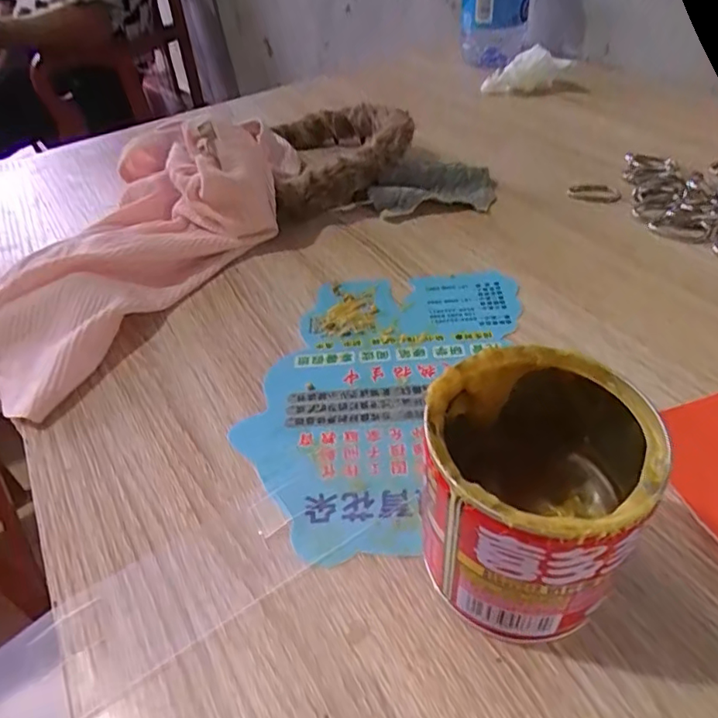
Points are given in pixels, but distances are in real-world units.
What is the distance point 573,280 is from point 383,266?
11.0 centimetres

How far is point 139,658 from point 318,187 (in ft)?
0.945

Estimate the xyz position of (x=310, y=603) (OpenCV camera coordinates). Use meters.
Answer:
(-0.016, 0.084, 0.189)

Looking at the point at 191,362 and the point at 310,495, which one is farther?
the point at 191,362

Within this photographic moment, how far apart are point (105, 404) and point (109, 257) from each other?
3.75 inches

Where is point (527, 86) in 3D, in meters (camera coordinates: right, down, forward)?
(0.163, -0.264, 0.539)

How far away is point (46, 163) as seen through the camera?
511 millimetres

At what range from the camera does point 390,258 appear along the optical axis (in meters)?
0.346

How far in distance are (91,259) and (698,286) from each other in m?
0.333

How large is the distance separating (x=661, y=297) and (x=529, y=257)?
7.5 centimetres

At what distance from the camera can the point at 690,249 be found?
1.068ft

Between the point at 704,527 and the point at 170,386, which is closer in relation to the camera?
the point at 704,527

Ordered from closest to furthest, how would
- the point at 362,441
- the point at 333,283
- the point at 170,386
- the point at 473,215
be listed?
the point at 362,441, the point at 170,386, the point at 333,283, the point at 473,215

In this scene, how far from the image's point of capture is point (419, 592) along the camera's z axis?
18.9cm

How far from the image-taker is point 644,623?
17.5 cm

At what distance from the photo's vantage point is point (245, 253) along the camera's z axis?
0.364 meters

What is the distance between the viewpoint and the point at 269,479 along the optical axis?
0.227 metres

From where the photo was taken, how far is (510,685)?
0.546 ft

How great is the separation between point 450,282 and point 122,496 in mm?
201

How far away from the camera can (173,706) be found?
0.169 meters

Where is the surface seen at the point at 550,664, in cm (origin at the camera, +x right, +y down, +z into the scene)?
(5.9, 9.4, 17.0)

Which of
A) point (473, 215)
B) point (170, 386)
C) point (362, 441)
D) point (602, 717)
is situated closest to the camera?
point (602, 717)

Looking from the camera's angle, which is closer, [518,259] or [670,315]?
[670,315]
